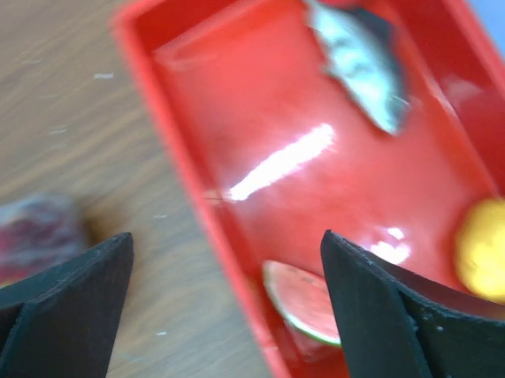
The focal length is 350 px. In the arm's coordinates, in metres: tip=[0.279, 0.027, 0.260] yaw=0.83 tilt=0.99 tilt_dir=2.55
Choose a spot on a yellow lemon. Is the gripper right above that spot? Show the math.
Yellow lemon: pixel (480, 239)
Where the gripper would land: (273, 235)
Error right in the picture ≈ 0.189 m
Error up in the picture ≈ -0.002 m
Picture right, in the arm's axes = (cos(yaw), sin(yaw)) = (cos(0.83), sin(0.83)) = (0.675, 0.738)
Picture up, in the arm's axes = (-sin(yaw), cos(yaw)) = (-0.738, 0.675)
Move = error right × picture right + error up × picture up = 0.189 × (0.675, 0.738) + (-0.002) × (-0.738, 0.675) = (0.129, 0.138) m
Target = tip + move = (0.279, 0.027) + (0.129, 0.138) = (0.408, 0.165) m
Distance to move = √(0.129² + 0.138²) = 0.189 m
Lined up (within 0.02 m)? 0.189 ≥ 0.02, so no
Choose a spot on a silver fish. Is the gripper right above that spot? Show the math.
Silver fish: pixel (360, 61)
Where the gripper would land: (273, 235)
Error right in the picture ≈ 0.090 m
Error up in the picture ≈ 0.171 m
Picture right, in the arm's axes = (cos(yaw), sin(yaw)) = (cos(0.83), sin(0.83)) = (0.675, 0.738)
Picture up, in the arm's axes = (-sin(yaw), cos(yaw)) = (-0.738, 0.675)
Move = error right × picture right + error up × picture up = 0.090 × (0.675, 0.738) + 0.171 × (-0.738, 0.675) = (-0.065, 0.182) m
Target = tip + move = (0.279, 0.027) + (-0.065, 0.182) = (0.214, 0.209) m
Distance to move = √((-0.065)² + 0.182²) = 0.193 m
Lined up (within 0.02 m)? 0.193 ≥ 0.02, so no
